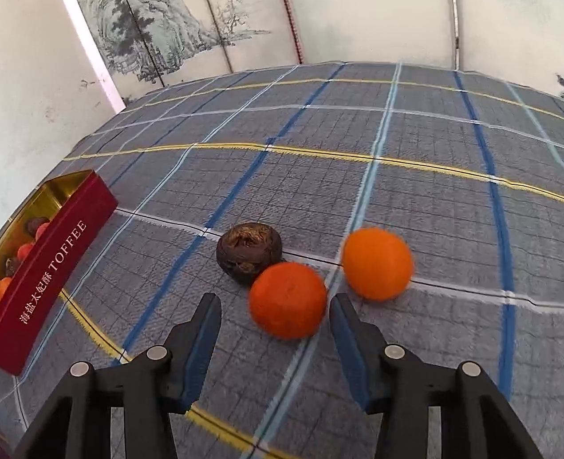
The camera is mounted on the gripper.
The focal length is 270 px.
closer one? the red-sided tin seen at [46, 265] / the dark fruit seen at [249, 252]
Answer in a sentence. The dark fruit is closest.
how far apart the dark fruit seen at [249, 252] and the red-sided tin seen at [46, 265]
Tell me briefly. Roughly 20.1 cm in a straight line.
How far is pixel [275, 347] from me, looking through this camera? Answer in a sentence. The depth is 12.9 cm.
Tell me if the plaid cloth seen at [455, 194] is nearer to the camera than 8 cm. no
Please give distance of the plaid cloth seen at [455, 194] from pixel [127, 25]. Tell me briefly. Around 169.1 cm.
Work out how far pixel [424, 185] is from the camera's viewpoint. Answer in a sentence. I'd estimate 18.1 cm.
